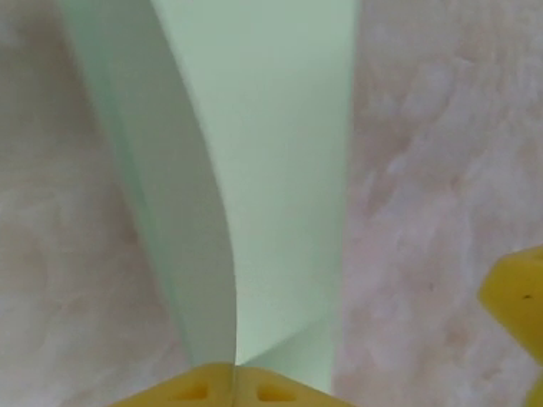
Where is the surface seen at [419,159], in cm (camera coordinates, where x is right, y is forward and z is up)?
(7.4, 29.1, 2.2)

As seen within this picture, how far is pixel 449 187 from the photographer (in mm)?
309

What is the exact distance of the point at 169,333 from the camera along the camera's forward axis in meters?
0.199

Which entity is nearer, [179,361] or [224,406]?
[224,406]

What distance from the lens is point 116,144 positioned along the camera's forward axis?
0.183 meters

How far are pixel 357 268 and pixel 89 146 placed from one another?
138mm

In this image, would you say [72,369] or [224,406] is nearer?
[224,406]

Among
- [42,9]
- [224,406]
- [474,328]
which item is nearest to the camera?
[224,406]

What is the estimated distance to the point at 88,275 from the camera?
17.8 centimetres

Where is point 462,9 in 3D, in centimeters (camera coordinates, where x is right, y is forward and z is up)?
(10.4, 31.3, 10.6)

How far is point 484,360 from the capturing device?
336mm

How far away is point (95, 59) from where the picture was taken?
0.581 ft

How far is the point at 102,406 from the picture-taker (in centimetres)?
18.3

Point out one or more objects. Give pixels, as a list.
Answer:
- paper plane (239, 128)

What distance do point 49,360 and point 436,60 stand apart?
0.234 meters

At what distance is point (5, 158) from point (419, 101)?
0.204 m

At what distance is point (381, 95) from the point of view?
0.270 metres

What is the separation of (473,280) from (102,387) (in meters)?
0.222
